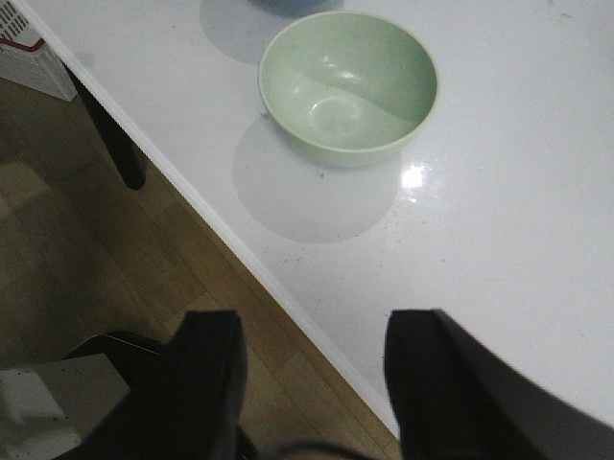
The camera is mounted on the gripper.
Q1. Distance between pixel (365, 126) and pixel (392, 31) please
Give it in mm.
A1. about 77 mm

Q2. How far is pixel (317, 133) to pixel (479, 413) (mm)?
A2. about 335 mm

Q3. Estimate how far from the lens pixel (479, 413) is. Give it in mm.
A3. about 79 mm

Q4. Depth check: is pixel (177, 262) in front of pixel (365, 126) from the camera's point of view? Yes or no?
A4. no

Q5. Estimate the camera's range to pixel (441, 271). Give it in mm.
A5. about 349 mm

